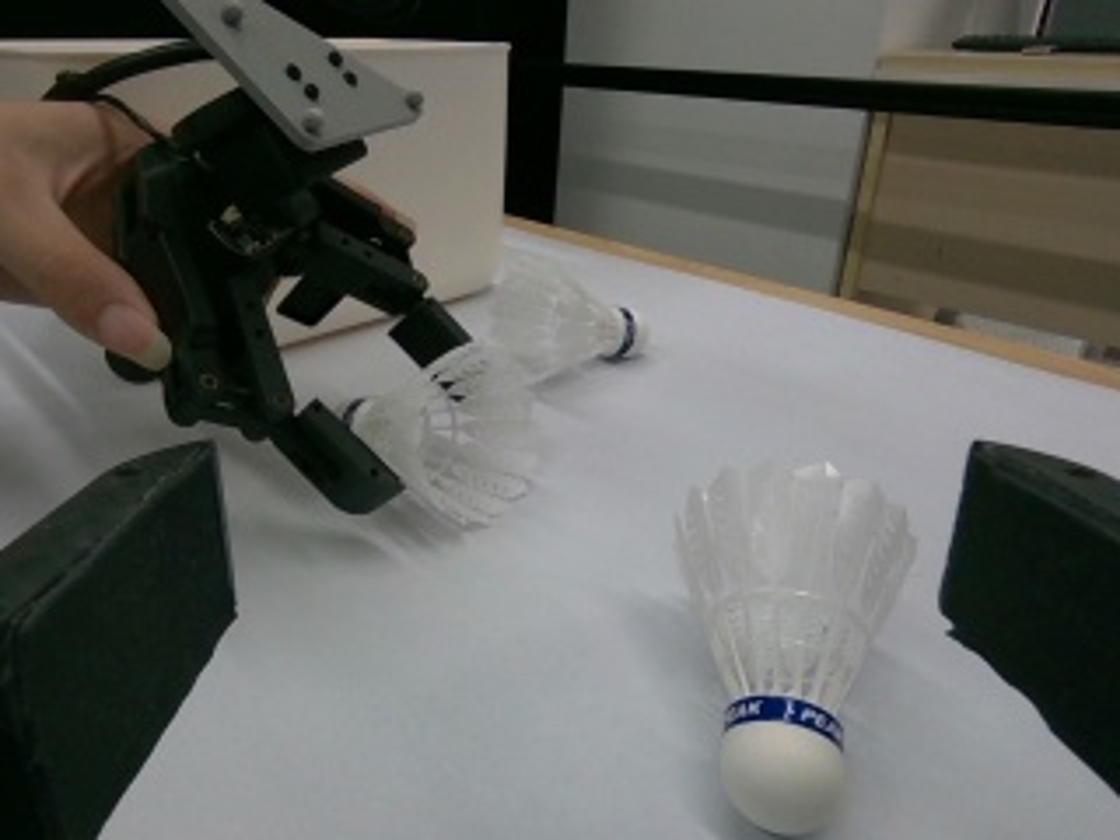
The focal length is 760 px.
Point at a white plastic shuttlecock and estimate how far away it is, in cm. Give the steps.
Location: (792, 533)
Edge pixels: (721, 779), (817, 468)
Apparent span = √((817 - 721)² + (779 - 468)²) = 325 px
Real span ≈ 7.7 cm
Distance from the camera = focal length · real span / apparent span = 760 · 7.7 / 325 = 18.0 cm
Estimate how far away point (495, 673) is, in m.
0.205
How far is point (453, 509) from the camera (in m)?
0.268
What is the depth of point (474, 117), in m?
0.429
